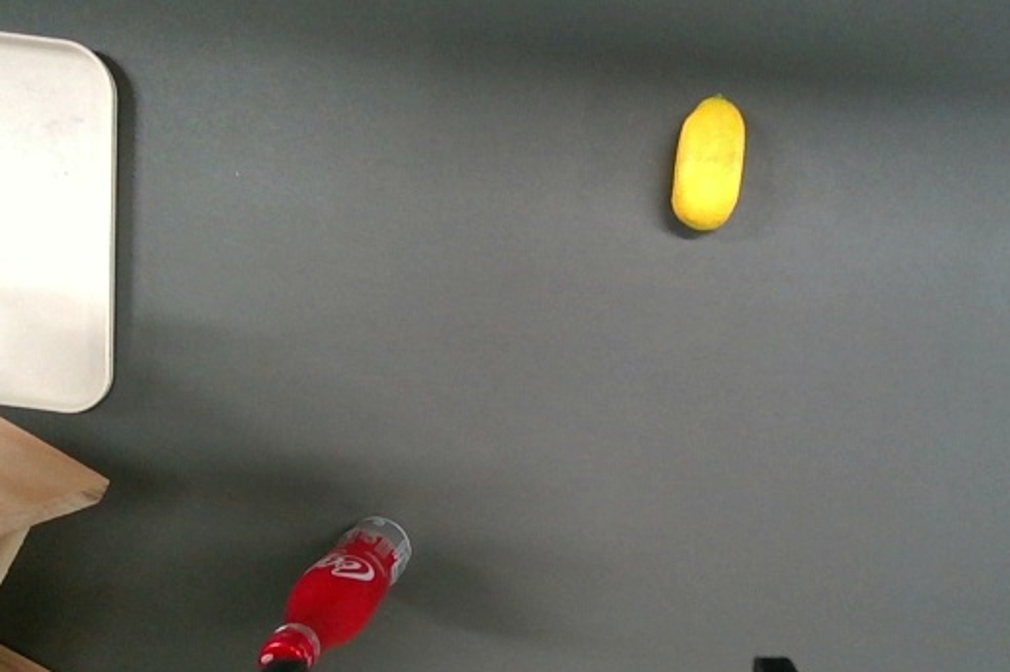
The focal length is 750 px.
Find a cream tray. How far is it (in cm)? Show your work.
Location: (16, 221)
Edges: (28, 36), (28, 408)
Span in the image = 408 - 36 = 372 px
Actual span ≈ 27.2 cm
Depth = focal length × actual span / span in the image = 750 × 27.2 / 372 = 54.8 cm
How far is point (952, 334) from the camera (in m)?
0.564
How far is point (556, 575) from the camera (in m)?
0.599
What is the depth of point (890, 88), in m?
0.535
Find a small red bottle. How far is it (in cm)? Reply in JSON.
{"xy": [344, 591], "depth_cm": 47.5}
